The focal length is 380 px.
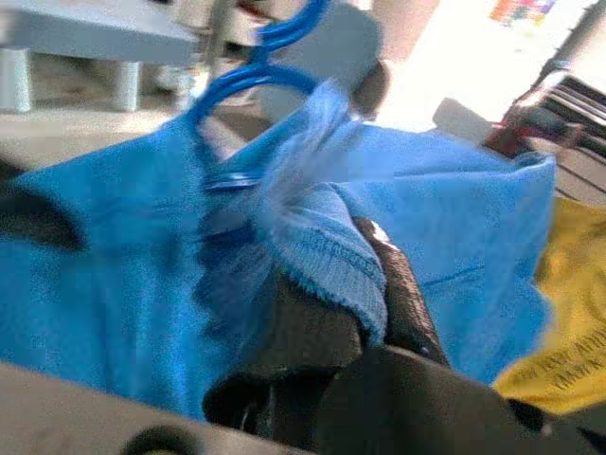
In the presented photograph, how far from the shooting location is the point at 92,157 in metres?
0.117

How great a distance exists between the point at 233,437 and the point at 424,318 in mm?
36

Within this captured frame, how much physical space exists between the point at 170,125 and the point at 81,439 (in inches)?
3.79

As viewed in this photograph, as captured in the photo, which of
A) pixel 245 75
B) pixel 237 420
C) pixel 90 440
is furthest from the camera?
pixel 245 75

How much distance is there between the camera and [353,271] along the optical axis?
64 mm

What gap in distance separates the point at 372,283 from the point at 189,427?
35 millimetres

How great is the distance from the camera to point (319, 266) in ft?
0.204

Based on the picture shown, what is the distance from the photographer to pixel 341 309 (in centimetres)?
6.1

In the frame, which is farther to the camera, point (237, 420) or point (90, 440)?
point (237, 420)

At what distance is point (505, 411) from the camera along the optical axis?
0.194ft

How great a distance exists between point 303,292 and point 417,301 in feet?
0.068

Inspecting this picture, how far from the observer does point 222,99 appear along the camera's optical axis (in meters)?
0.126

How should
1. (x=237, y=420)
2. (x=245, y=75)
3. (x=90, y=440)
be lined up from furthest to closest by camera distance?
(x=245, y=75), (x=237, y=420), (x=90, y=440)

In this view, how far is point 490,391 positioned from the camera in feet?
0.202

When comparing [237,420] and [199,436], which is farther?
[237,420]

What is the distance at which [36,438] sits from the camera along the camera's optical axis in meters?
0.045

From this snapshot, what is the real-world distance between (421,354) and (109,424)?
0.154 ft

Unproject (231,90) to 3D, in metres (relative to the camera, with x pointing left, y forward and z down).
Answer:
(0.024, 0.126, -0.044)

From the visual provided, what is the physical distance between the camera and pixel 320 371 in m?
0.067

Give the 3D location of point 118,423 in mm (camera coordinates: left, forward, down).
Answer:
(23, 47, 25)

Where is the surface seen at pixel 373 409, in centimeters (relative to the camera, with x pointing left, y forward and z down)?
(-1.0, 5.6, 2.7)

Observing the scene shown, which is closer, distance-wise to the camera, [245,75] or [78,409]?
[78,409]
